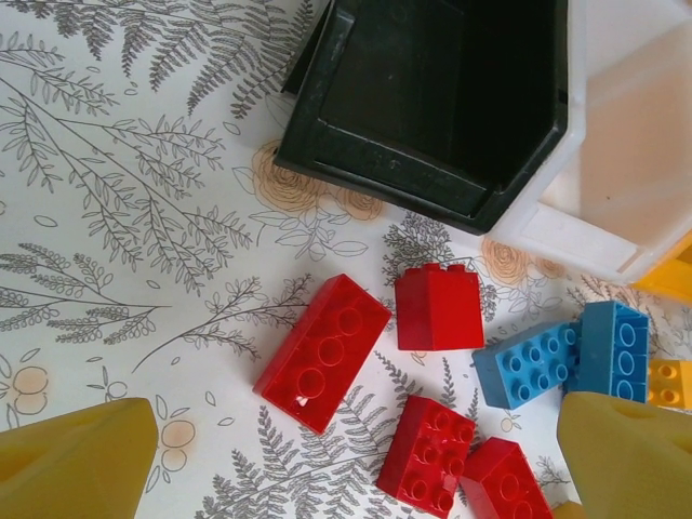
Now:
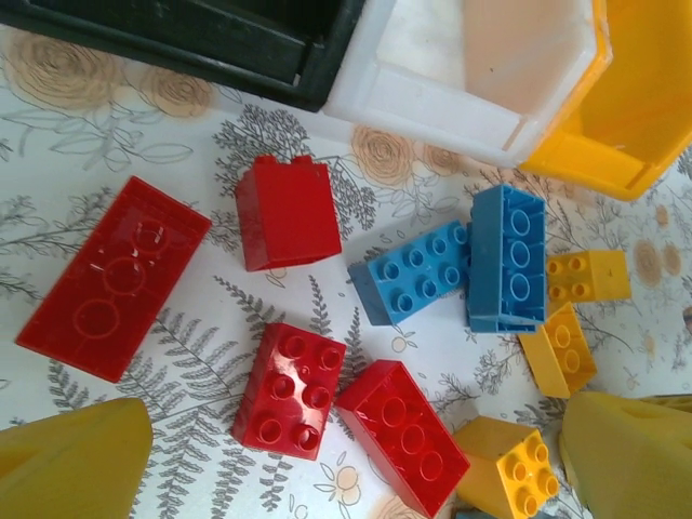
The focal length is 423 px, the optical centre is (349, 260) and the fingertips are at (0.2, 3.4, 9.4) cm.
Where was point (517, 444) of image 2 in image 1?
out of view
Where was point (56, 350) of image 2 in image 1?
[284, 404]
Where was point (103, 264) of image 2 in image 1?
[317, 340]
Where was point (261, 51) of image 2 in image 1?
[453, 193]
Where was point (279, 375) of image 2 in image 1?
[428, 443]
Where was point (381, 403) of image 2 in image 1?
[499, 478]
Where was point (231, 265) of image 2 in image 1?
[387, 343]
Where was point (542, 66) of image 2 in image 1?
[661, 208]
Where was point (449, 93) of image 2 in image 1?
[583, 226]
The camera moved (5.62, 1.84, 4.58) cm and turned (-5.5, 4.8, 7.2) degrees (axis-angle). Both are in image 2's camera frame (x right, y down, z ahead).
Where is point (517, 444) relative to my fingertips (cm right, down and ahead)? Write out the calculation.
Match in image 1: out of view, so can't triangulate
Depth ≈ 19.4 cm
Right of the camera ≈ 7.8 cm
Down from the camera ≈ 8.6 cm
Offset = (right, down, depth) − fingertips = (7.8, 8.6, 19.4) − (0.2, 3.4, 9.4) = (7.6, 5.2, 10.0) cm
Between the fingers? no
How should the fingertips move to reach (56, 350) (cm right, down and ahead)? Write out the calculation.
Match in image 1: (284, 404)
Lens distortion: small
Without the rotation = (284, 404) rotated by (5.5, -4.8, -7.2) degrees = (266, 371)
Disparity in x = 266 − 56 = 210 px
Pixels from centre = 266 − 349 = -83 px
Depth = (focal length × move right − pixels from centre × move ahead) ÷ disparity = (423 × 5.62 − (-83) × 4.58) ÷ 210 = (2377.26 − (-380.14)) ÷ 210 = 2757.4 ÷ 210 = 13.1 cm
Right of the camera ≈ -9.2 cm
Down from the camera ≈ 2.9 cm
Offset = (right, down, depth) − fingertips = (-9.2, 2.9, 13.1) − (0.2, 3.4, 9.4) = (-9.4, -0.5, 3.7) cm
Between the fingers? no
